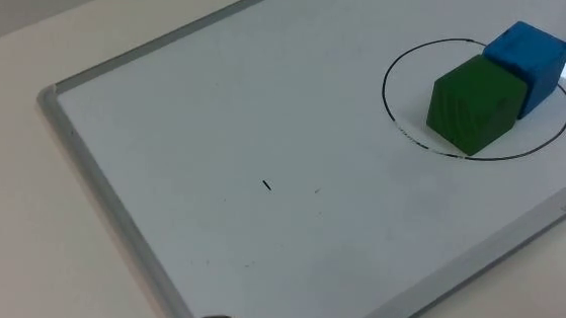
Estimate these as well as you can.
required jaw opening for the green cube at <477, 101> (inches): 3
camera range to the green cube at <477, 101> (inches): 19
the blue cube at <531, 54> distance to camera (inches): 19
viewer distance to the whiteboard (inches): 21
